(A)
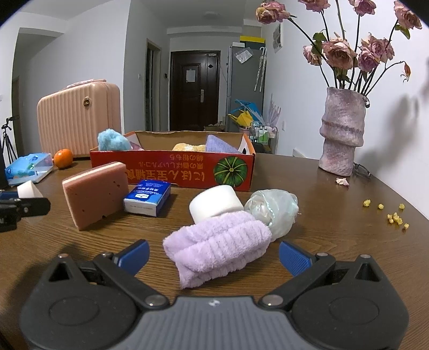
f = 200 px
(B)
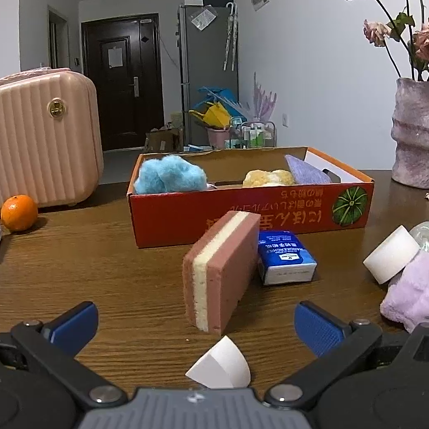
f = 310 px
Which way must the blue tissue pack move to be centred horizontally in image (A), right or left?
right

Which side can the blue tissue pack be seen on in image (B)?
right

